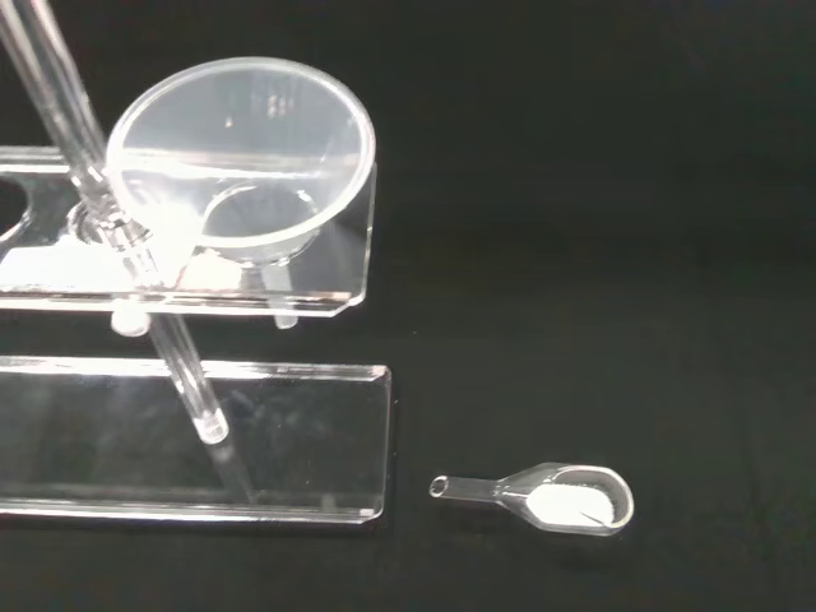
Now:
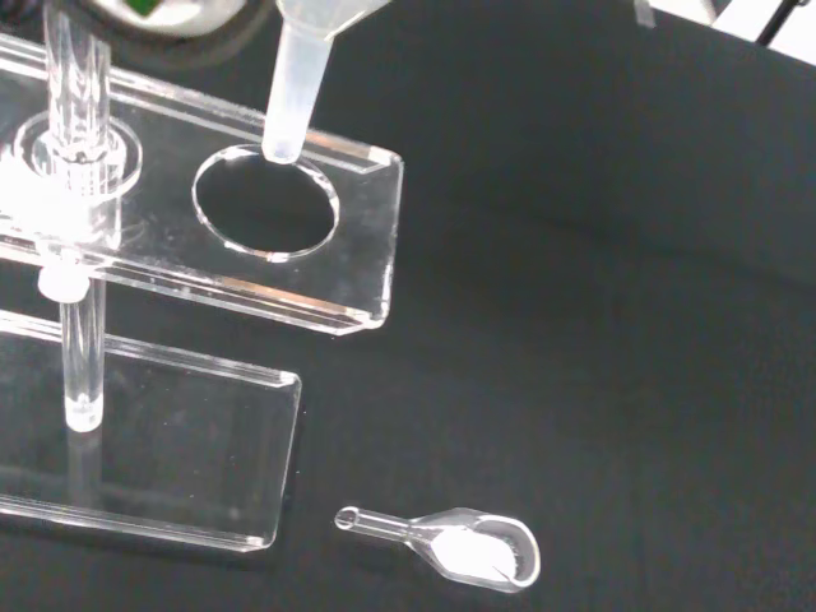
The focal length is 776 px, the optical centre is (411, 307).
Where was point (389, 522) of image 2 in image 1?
[478, 485]
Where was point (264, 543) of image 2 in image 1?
[375, 513]
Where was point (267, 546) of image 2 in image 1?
[377, 515]
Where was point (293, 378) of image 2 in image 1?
[383, 369]
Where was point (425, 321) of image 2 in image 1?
[502, 298]
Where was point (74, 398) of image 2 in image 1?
[197, 415]
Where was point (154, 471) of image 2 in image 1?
[275, 466]
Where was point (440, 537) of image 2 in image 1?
[533, 493]
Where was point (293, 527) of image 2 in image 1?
[398, 498]
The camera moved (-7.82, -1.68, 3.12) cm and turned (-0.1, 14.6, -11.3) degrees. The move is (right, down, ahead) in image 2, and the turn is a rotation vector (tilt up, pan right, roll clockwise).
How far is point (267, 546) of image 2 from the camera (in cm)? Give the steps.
Same point in image 1: (377, 515)
Lens distortion: small
With the camera's turn undone = (377, 515) rotated by (0.1, -14.6, 11.3) degrees = (130, 493)
Disparity in x = 130 - 267 = -137 px
Pixels from centre = 130 - 411 = -281 px
Depth = (focal length · move right - pixels from centre · move ahead) / disparity = (776 · (-7.82) - (-281) · 3.12) / (-137) = (-6068.32 - (-876.72)) / (-137) = -5191.6 / (-137) = 37.9 cm
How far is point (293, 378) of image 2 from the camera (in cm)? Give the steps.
Same point in image 1: (383, 369)
Lens distortion: small
With the camera's turn undone = (383, 369) rotated by (0.1, -14.6, 11.3) degrees = (168, 343)
Disparity in x = 168 - 293 = -125 px
Pixels from centre = 168 - 411 = -243 px
Depth = (focal length · move right - pixels from centre · move ahead) / disparity = (776 · (-7.82) - (-243) · 3.12) / (-125) = (-6068.32 - (-758.16)) / (-125) = -5310.16 / (-125) = 42.5 cm
